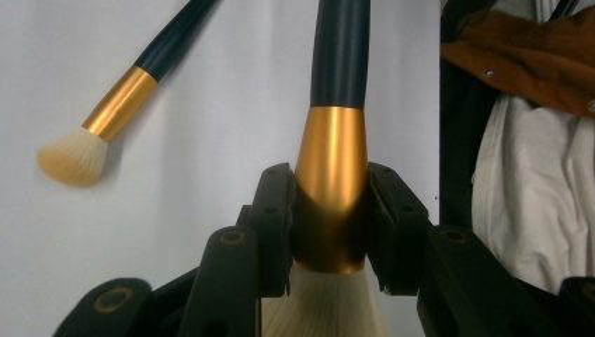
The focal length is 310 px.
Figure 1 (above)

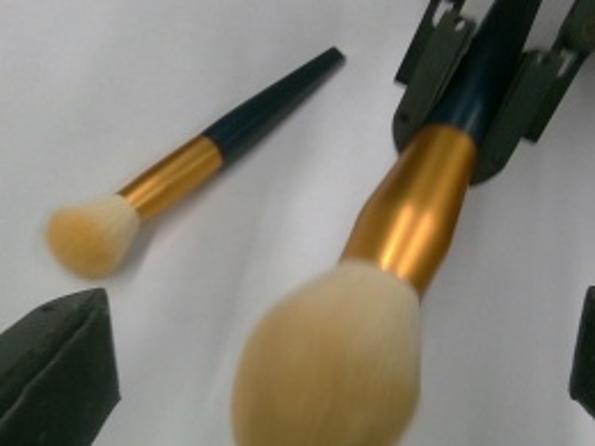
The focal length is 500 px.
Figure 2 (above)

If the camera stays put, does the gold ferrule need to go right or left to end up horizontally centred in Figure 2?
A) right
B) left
B

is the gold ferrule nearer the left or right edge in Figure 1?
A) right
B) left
B

